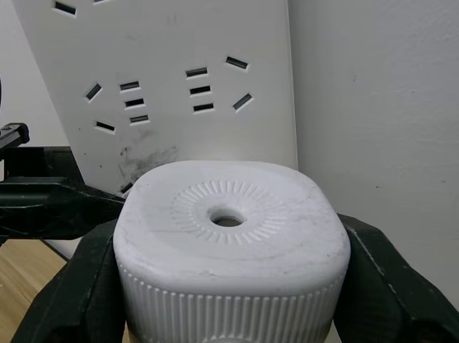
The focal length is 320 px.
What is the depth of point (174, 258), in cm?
6.6
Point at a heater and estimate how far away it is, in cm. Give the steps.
Location: (230, 257)
Opposite edges: (119, 271), (345, 271)
Size in the image = 345 − 119 = 226 px
Actual size ≈ 4.9 cm
Depth = focal length × actual size ÷ size in the image = 320 × 4.9 ÷ 226 = 6.9 cm
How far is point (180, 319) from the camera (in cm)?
6.5
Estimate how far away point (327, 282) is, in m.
0.065
